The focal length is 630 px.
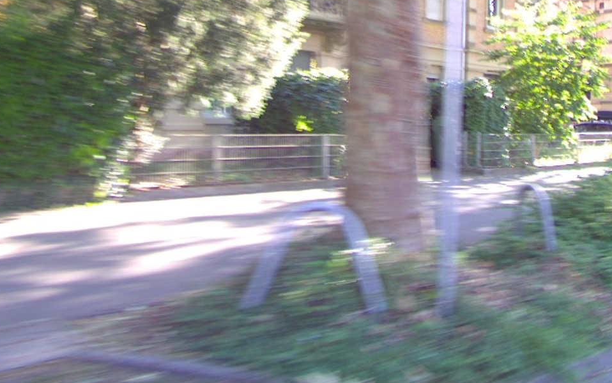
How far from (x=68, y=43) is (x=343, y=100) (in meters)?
6.51

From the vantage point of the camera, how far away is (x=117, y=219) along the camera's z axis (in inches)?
321

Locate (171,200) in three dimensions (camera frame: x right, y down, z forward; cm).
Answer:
(-207, 13, 976)

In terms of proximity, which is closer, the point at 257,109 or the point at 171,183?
the point at 171,183

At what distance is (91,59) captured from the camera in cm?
899

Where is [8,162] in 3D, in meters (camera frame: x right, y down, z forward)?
(-4.05, -0.38, 8.59)

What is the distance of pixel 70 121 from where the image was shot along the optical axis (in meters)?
8.90

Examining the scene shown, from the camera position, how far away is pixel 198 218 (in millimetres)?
8447

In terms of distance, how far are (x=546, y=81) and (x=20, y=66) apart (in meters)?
14.6

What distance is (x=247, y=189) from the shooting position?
11.2m

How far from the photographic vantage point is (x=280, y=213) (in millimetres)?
8916

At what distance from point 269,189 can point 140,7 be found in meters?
3.70

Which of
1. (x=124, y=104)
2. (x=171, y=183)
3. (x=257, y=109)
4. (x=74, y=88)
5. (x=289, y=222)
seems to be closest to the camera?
(x=289, y=222)

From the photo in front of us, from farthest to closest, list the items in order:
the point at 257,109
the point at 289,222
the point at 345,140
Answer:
the point at 257,109 → the point at 289,222 → the point at 345,140

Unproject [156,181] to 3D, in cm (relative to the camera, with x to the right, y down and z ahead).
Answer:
(-243, -15, 1029)

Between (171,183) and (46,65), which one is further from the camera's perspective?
(171,183)

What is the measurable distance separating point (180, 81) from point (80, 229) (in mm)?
4073

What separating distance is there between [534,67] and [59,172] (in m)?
13.8

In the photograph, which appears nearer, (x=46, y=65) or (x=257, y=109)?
(x=46, y=65)

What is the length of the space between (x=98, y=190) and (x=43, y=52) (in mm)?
2051

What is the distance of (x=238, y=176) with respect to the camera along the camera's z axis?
1151 cm

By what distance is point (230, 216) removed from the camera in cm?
869

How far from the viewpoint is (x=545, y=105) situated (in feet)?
62.6
